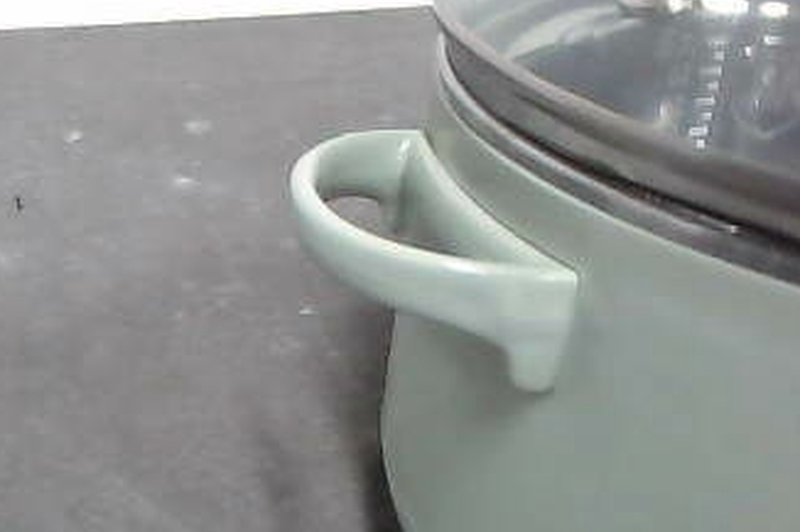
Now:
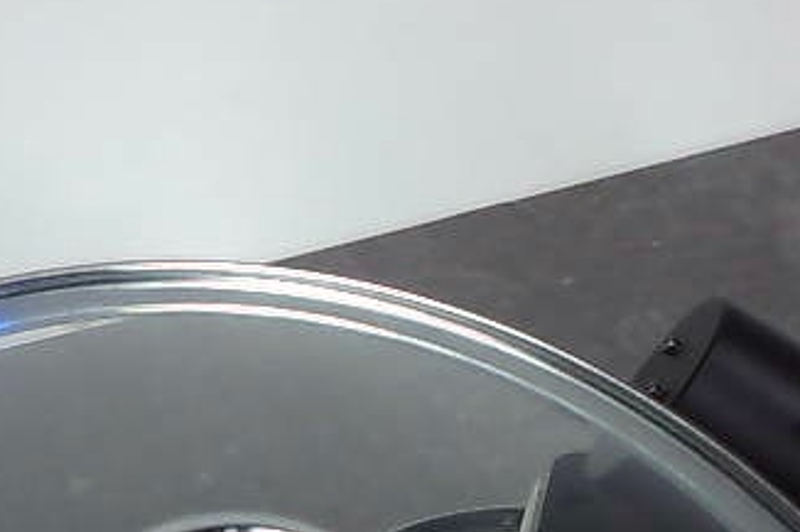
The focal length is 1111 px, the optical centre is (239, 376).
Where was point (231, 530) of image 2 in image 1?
moved
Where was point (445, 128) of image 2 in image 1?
out of view
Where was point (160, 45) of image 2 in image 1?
out of view
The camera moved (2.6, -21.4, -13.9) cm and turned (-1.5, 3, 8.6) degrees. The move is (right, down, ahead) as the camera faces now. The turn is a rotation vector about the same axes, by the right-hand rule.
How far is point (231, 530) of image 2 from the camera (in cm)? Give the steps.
Same point in image 1: it moved, so can't triangulate
Estimated depth: about 11.6 cm
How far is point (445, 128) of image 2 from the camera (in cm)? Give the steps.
Same point in image 1: out of view, so can't triangulate
Estimated depth: about 89.6 cm
